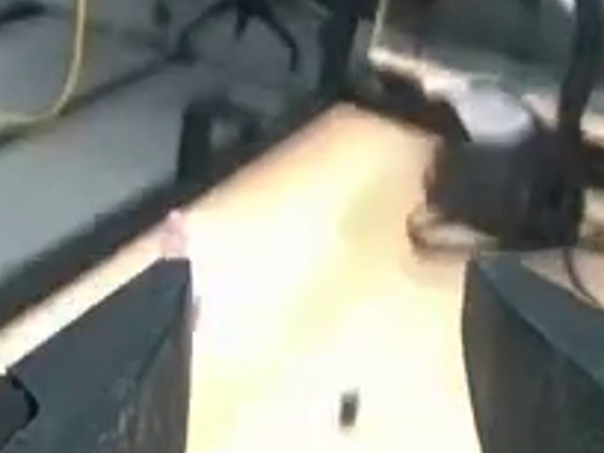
### Nearer to camera: the spot at [75, 51], or the spot at [208, 241]?
The spot at [208, 241]

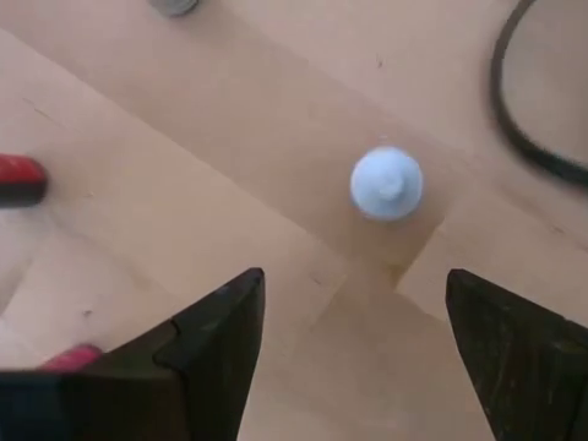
### Nearer to camera: the spot at [518, 335], or the spot at [415, 112]?
The spot at [518, 335]

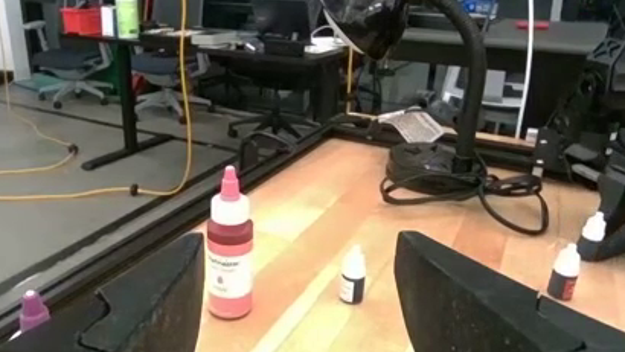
### Nearer to camera: the spot at [266, 102], or the spot at [474, 11]?
The spot at [474, 11]

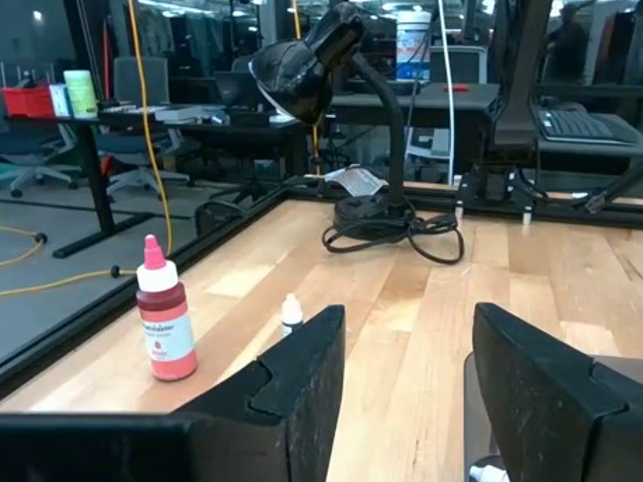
### Nearer to camera: the spot at [91, 279], or the spot at [63, 238]?
The spot at [91, 279]

